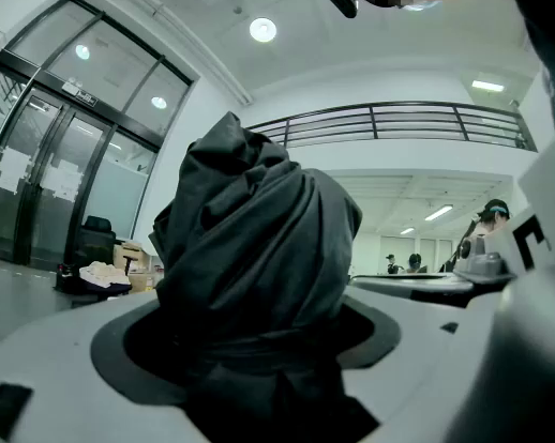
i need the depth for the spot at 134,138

1.87 meters, roughly.

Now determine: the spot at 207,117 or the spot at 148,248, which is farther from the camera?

The spot at 207,117, I'd say.

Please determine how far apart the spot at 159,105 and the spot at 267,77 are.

It's about 2.50 meters.

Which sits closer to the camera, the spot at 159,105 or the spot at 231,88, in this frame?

The spot at 159,105, it seems.

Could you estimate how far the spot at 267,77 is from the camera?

It's roughly 2.93 meters from the lens.

